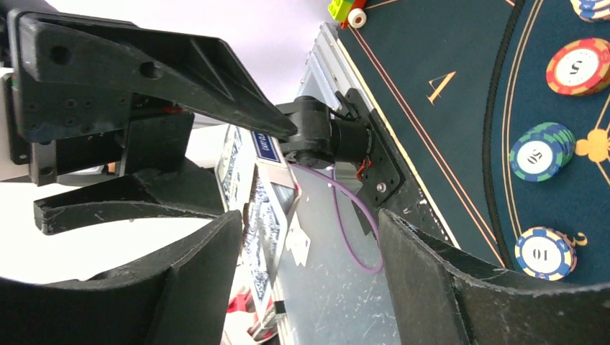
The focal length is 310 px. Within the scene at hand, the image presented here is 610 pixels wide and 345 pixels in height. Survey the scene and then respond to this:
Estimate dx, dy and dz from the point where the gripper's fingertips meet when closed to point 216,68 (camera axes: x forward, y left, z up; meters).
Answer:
(0.038, 0.055, 0.091)

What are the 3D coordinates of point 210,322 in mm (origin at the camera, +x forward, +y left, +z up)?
(100, 32, -47)

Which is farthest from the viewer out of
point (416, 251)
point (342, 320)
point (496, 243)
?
point (342, 320)

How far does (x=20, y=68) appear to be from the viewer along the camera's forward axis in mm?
128

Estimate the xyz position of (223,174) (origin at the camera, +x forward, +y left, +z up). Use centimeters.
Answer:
(21.0, 5.9, 0.2)

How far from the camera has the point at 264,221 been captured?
14.8cm

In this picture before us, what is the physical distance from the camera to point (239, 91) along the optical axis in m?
0.18

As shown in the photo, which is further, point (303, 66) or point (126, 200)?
point (303, 66)

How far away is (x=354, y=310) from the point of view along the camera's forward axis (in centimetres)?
49.5

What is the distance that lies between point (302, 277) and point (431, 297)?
24.33 inches

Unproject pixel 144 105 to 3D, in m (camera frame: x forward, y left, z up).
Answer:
(0.192, 0.102, 0.044)

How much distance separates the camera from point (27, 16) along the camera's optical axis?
117 millimetres

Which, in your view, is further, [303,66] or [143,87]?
[303,66]

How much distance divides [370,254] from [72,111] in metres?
0.40

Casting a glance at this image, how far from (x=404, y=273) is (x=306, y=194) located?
562mm

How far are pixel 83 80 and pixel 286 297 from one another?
69.4 cm

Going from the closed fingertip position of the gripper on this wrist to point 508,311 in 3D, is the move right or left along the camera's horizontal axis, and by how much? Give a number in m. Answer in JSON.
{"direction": "right", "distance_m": 0.034}

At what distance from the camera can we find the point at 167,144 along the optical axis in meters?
0.21

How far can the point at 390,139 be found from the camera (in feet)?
1.44

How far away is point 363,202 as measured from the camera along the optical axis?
1.577 feet

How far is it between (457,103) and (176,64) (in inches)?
11.42

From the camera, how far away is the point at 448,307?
0.07 meters

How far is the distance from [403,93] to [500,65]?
0.438 feet

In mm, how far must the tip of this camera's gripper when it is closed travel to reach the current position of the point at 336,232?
414

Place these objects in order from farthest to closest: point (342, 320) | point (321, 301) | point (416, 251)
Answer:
point (321, 301) → point (342, 320) → point (416, 251)

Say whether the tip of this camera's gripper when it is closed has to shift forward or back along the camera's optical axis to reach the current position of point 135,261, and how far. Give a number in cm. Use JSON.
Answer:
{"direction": "back", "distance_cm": 6.5}

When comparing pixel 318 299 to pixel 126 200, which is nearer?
pixel 126 200
